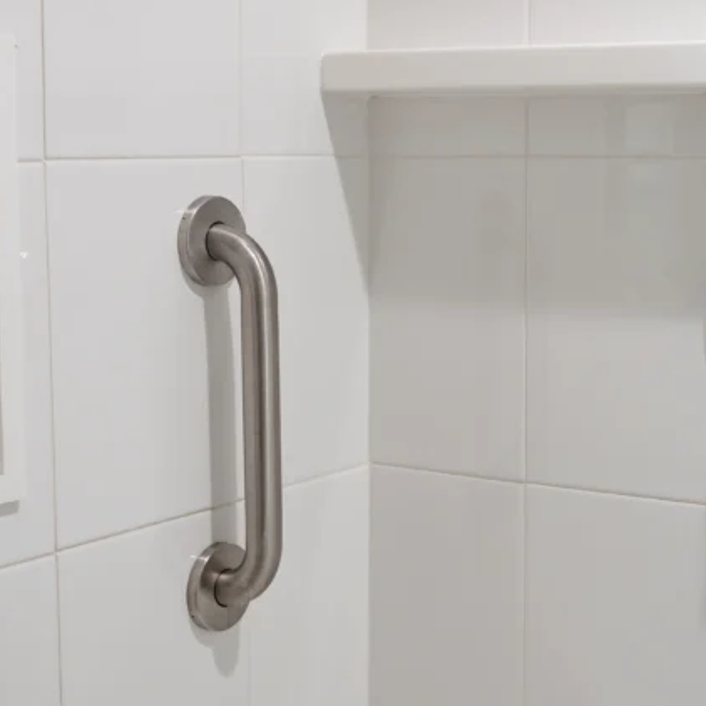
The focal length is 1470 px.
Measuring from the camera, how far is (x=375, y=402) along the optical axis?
1.60 metres

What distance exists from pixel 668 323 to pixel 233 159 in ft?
1.45

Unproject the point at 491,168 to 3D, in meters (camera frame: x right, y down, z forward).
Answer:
(0.14, -0.19, 1.49)

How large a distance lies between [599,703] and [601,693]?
11mm

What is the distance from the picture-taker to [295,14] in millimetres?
1446

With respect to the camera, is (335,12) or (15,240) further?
(335,12)

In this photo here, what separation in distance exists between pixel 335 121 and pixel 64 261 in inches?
16.0

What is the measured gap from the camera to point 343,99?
5.00ft

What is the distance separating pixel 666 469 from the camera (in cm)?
141

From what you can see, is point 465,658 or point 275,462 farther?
point 465,658

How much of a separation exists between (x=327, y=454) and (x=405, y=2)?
48cm

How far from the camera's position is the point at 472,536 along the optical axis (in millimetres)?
1549

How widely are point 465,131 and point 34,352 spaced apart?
0.54 m

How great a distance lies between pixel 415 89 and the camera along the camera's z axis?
142cm

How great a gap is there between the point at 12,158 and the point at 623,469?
664 mm

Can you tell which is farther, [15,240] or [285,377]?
[285,377]

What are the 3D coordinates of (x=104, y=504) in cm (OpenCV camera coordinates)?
(-21, 13, 127)

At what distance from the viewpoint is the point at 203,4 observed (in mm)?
1331

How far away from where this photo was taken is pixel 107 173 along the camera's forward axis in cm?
125

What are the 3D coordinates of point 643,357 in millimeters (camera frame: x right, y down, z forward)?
(282, 4, 1416)

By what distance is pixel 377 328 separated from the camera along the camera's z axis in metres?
1.59
